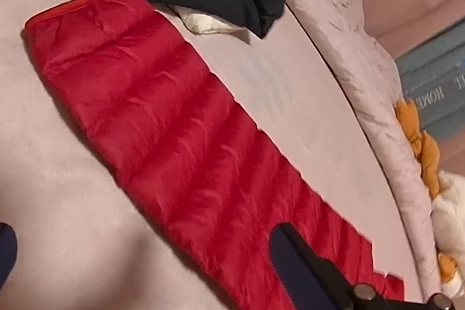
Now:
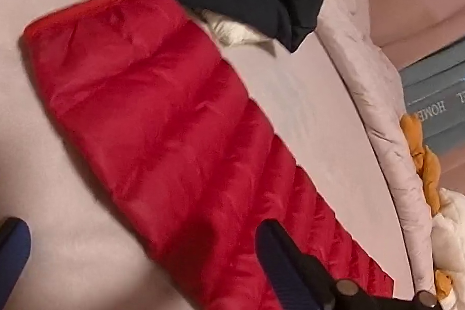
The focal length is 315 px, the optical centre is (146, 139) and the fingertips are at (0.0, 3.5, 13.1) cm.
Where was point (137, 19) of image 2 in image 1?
[107, 12]
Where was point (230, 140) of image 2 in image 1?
[189, 106]
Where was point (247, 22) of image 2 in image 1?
[214, 13]
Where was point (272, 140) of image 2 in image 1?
[231, 108]
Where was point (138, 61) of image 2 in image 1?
[107, 43]
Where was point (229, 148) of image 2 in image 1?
[190, 116]
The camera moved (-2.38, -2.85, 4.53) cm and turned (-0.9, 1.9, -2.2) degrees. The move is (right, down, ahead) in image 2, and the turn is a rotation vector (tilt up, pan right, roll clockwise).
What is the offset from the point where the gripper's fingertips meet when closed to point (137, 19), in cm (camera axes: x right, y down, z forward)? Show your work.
In image 1: (107, 12)
Lens distortion: small
Corrected for the turn = (107, 12) rotated by (0.9, -1.9, 2.2) degrees = (101, 4)
Shift in x = 101 − 137 = -36 px
Pixels from centre = 101 − 146 = -45 px
Depth = (focal length × move right − pixels from centre × move ahead) ÷ shift = (315 × (-2.38) − (-45) × 4.53) ÷ (-36) = (-749.7 − (-203.85)) ÷ (-36) = -545.85 ÷ (-36) = 15.2 cm
Right of the camera ≈ -0.5 cm
Down from the camera ≈ -6.1 cm
From the fingertips = (right, down, depth) − fingertips = (-0.5, -6.1, 15.2) − (0.0, 3.5, 13.1) = (-0.5, -9.6, 2.1) cm
Is that point where the fingertips would close? no
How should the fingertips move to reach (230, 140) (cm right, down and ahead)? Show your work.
In image 1: (189, 106)
Lens distortion: small
Corrected for the turn = (189, 106) rotated by (0.9, -1.9, 2.2) degrees = (180, 103)
Shift in x = 180 − 230 = -50 px
Pixels from centre = 180 − 146 = 34 px
Depth = (focal length × move right − pixels from centre × move ahead) ÷ shift = (315 × (-2.38) − 34 × 4.53) ÷ (-50) = (-749.7 − 154.02) ÷ (-50) = -903.72 ÷ (-50) = 18.1 cm
Right of the camera = (x − centre x) × depth ÷ focal length = (230 − 146) × 18.1 ÷ 315 = 4.8 cm
Down from the camera = (y − centre y) × depth ÷ focal length = (140 − 139) × 18.1 ÷ 315 = 0.1 cm
From the fingertips = (right, down, depth) − fingertips = (4.8, 0.1, 18.1) − (0.0, 3.5, 13.1) = (4.8, -3.4, 5.0) cm
Is that point where the fingertips would close? no
